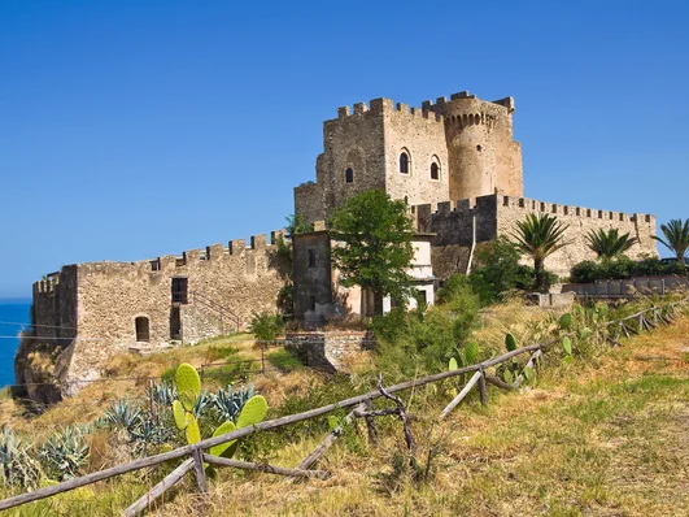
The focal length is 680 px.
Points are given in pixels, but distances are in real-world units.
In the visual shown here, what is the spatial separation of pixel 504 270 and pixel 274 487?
23.1 metres

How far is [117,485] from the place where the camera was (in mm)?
7062

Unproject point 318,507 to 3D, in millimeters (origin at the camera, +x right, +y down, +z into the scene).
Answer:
(-231, 2214, 6025)

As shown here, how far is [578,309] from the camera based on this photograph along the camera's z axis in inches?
574

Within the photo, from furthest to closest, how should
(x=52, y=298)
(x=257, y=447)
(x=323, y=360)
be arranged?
(x=52, y=298), (x=323, y=360), (x=257, y=447)

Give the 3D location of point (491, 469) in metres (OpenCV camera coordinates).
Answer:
(1.51, 2.17, 6.94)

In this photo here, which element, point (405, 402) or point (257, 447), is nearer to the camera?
point (257, 447)

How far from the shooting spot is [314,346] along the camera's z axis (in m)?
23.9

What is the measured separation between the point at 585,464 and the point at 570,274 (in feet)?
92.5

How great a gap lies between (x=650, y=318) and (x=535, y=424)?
9.62 meters

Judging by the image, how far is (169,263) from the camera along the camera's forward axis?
28520 mm

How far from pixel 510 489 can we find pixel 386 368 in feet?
32.3

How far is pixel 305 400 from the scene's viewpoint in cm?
1107

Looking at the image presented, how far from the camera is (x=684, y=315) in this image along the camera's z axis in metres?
18.5

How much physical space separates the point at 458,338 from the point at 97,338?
14007 mm

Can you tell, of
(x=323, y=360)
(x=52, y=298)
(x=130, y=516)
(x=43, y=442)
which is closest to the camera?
(x=130, y=516)

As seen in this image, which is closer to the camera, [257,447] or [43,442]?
[257,447]

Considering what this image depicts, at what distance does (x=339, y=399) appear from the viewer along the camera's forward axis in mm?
10547

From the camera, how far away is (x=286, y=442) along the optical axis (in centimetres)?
868

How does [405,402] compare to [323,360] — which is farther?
[323,360]

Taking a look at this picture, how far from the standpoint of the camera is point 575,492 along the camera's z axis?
618cm

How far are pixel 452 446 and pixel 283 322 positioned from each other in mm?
20847

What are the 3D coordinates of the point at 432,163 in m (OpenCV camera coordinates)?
(4.99, -5.39, 38.16)
